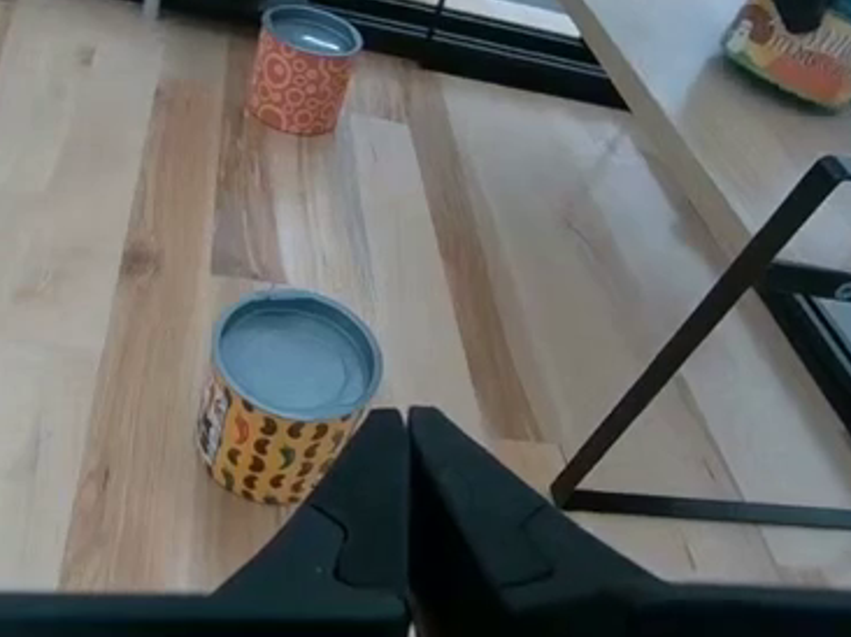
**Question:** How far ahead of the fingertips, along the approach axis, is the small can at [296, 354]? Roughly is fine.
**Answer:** 17 centimetres

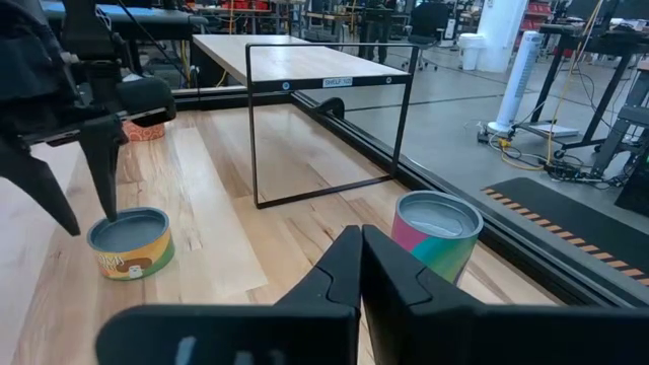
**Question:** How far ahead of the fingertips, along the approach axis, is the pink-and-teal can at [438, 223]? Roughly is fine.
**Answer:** 13 centimetres

